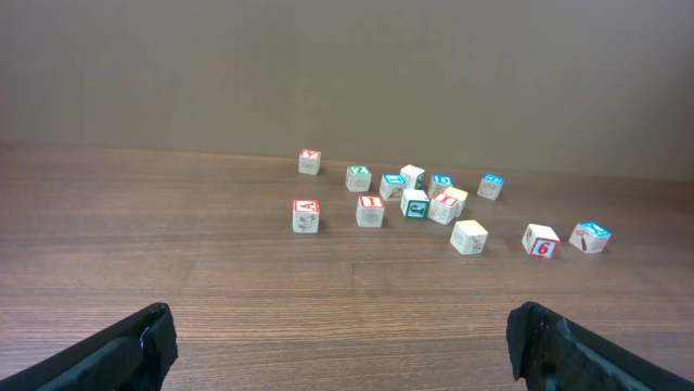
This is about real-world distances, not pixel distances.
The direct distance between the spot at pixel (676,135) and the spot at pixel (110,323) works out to 99.0 cm.
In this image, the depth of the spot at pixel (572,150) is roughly 69.6 cm.
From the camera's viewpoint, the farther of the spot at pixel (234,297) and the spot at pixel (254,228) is the spot at pixel (254,228).
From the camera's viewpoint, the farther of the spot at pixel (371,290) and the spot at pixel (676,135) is the spot at pixel (676,135).
